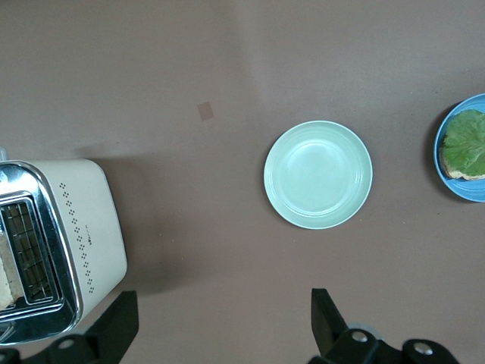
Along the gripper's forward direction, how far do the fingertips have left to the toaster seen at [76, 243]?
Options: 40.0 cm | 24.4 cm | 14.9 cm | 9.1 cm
24.4 cm
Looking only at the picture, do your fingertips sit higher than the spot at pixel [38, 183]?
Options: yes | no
no
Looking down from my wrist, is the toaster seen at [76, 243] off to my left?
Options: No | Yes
Yes
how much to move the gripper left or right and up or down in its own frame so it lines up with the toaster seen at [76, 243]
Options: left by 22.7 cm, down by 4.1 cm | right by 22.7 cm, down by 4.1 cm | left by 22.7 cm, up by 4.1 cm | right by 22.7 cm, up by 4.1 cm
left by 22.7 cm, down by 4.1 cm
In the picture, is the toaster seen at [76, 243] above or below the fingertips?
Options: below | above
above
